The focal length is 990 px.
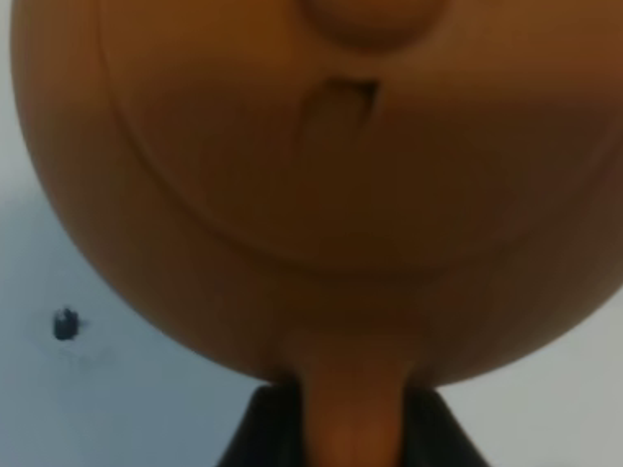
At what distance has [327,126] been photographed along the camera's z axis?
0.097 metres

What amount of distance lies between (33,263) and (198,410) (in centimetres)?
5.9

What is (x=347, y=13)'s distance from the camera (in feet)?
0.303

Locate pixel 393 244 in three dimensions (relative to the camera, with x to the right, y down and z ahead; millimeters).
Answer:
(8, 1, 100)

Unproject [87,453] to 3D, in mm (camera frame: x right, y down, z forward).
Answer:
(-56, 55, 255)

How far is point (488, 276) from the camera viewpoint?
4.05 inches

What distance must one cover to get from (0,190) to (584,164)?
0.650ft

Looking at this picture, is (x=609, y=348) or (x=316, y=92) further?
(x=609, y=348)

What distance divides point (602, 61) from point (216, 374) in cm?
16.6

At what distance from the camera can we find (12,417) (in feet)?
0.856

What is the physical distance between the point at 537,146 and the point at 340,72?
2.1cm

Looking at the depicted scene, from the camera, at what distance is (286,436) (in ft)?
0.341

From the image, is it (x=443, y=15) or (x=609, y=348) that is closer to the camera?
(x=443, y=15)

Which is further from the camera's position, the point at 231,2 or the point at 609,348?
the point at 609,348

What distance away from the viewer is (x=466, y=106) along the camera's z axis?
97mm

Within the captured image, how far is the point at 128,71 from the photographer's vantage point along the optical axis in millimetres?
100

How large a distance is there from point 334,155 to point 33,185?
0.181 metres

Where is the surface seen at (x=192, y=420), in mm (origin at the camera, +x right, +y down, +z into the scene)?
(-29, 46, 248)

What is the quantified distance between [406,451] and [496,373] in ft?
0.423

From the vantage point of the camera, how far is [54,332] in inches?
10.17

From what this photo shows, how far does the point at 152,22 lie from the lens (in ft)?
0.326
